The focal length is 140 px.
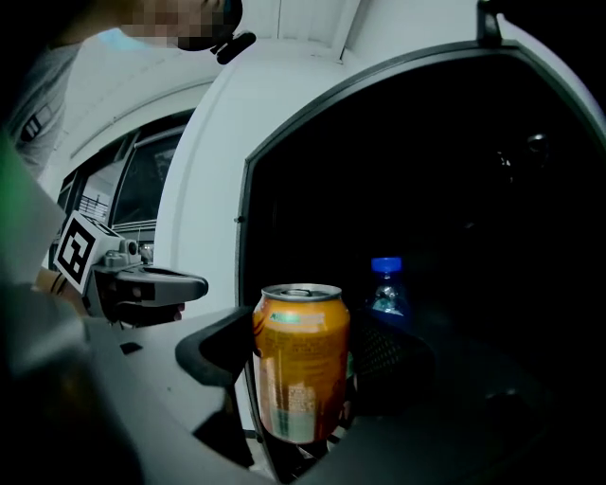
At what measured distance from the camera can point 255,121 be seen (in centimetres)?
54.8

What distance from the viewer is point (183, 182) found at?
1.478 ft

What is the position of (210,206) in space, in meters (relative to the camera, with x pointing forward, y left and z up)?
(0.464, 0.341, 0.119)

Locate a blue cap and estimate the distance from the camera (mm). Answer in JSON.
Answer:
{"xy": [386, 264], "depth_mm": 160}

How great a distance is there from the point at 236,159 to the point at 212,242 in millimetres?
341

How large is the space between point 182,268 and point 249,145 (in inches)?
21.86

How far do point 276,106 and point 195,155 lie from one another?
47.8 centimetres

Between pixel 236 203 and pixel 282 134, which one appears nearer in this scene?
pixel 282 134

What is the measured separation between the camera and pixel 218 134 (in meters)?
0.518

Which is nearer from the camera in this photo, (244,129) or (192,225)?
(192,225)

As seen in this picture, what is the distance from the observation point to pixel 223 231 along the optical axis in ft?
1.494

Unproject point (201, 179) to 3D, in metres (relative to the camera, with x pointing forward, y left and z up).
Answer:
(0.475, 0.410, 0.236)

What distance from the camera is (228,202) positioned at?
473 mm

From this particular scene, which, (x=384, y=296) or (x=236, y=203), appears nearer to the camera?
(x=384, y=296)

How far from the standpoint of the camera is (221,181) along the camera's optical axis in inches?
19.00

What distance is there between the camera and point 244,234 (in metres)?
0.169

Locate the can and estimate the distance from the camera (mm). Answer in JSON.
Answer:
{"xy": [301, 365], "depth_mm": 56}

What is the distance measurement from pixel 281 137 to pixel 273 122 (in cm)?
60.5

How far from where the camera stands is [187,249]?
42.9cm
